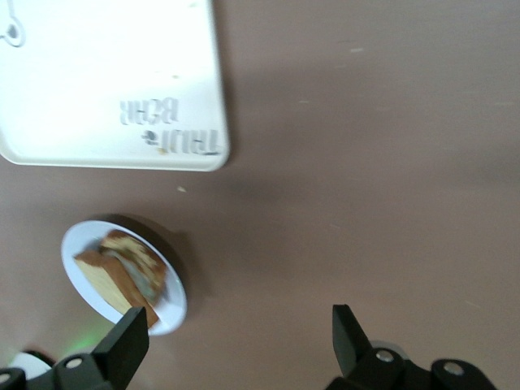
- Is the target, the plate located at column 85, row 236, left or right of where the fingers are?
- Left
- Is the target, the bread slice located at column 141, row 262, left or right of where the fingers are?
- Left
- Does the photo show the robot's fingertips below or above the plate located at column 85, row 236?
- Below
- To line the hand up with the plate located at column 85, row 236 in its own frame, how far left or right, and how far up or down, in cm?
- Left by 25.1 centimeters; down by 3.5 centimeters
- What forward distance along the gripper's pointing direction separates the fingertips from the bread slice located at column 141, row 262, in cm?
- ~25.2 centimeters
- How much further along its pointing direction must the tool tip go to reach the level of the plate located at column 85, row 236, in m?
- ~0.306 meters
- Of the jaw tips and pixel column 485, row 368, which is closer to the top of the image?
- The jaw tips
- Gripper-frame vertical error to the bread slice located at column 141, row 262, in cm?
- Down by 5.8 centimeters
